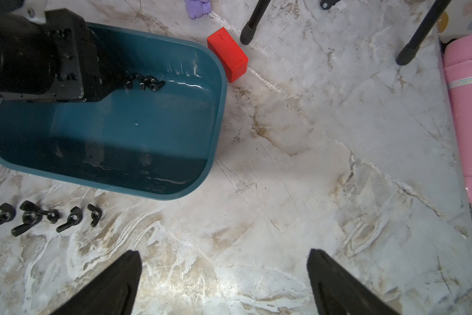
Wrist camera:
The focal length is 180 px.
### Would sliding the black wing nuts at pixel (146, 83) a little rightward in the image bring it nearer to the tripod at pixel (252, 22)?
yes

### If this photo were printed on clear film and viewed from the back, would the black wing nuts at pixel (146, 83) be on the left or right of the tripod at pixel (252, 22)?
right

